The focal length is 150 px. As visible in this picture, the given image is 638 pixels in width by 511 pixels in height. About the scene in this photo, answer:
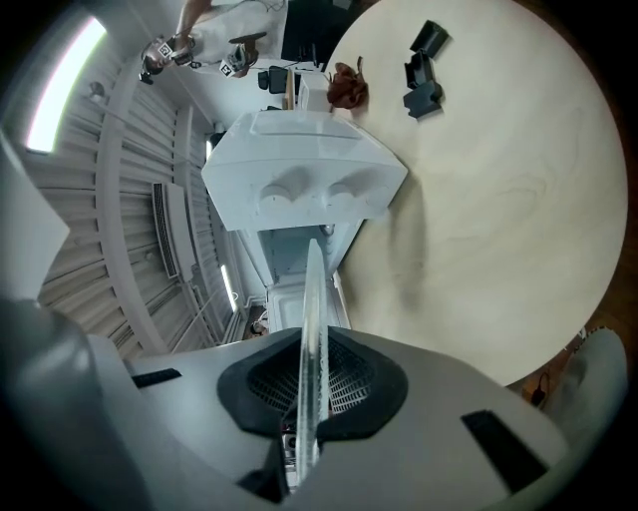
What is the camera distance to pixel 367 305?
1.163ft

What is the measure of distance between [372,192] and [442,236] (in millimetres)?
106

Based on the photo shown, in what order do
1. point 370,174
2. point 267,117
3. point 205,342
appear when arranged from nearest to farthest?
point 370,174, point 267,117, point 205,342

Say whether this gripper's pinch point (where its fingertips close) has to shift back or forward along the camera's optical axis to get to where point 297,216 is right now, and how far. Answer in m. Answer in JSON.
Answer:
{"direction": "forward", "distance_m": 0.094}

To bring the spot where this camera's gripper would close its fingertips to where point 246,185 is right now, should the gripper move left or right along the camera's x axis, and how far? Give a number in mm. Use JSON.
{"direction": "left", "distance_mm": 66}

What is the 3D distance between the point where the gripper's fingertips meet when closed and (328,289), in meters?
0.42

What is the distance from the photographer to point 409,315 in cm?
21.7

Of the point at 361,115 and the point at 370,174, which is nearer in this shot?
the point at 370,174

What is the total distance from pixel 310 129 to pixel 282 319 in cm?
48.5

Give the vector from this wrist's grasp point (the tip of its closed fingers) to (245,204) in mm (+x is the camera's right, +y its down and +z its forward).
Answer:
(-75, -110, 55)

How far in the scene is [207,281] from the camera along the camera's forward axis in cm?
285.6

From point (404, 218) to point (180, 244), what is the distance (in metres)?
2.96

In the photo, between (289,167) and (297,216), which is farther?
(297,216)

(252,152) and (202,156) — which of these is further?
(202,156)

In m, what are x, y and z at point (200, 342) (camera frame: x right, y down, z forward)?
(-2.349, 1.827, 2.339)

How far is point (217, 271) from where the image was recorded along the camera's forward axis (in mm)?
3678

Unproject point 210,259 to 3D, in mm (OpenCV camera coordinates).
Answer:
(-2672, 179, 3351)

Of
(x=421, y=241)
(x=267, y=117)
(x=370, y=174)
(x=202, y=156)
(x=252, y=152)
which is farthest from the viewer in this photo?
(x=202, y=156)

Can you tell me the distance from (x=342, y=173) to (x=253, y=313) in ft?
16.93

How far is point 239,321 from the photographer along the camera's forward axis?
157.09 inches

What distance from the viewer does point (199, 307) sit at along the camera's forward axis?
7.934 ft

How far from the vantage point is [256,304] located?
4679 millimetres

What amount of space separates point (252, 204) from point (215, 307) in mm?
4034

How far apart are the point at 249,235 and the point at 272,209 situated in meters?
0.13

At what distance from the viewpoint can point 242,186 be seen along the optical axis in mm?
141

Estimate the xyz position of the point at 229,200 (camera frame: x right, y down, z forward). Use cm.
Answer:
(-9.7, -5.9, 15.0)

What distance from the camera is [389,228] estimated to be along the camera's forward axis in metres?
0.25
